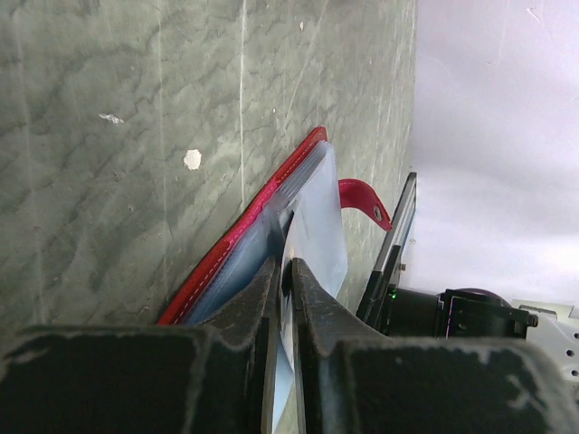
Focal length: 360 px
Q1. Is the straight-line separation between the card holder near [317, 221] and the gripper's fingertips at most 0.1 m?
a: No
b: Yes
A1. b

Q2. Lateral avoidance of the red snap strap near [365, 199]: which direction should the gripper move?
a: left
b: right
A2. a

